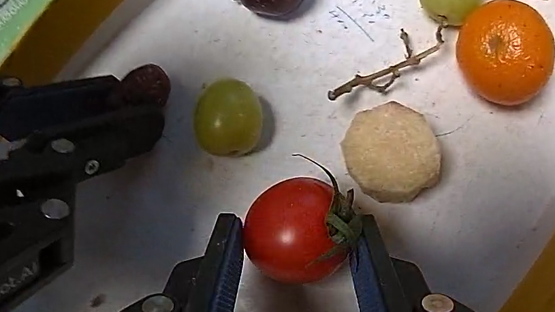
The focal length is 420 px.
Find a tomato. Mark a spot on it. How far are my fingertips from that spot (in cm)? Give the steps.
Where the fingertips would meet: pixel (296, 234), depth ≈ 12.9 cm
Tomato: pixel (287, 241), depth ≈ 11.2 cm
Ahead = object depth − fingertip depth = 11.2 − 12.9 = -1.7 cm
Right of the fingertips ≈ -0.3 cm
Down from the fingertips ≈ -0.3 cm
Straight-line distance = √(ahead² + right² + down²) = √((-1.7)² + (-0.3)² + (-0.3)²) = 1.8 cm
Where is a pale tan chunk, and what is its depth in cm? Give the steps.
Pixel: (389, 146)
Edge pixels: (375, 107), (408, 201)
Apparent size = √((408 − 375)² + (201 − 107)²) = 100 px
Real size ≈ 3.2 cm
Distance = focal length × real size ÷ apparent size = 420 × 3.2 ÷ 100 = 13.4 cm
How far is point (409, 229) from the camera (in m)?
0.13
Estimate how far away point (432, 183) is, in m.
0.14
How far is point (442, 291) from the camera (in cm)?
12.3
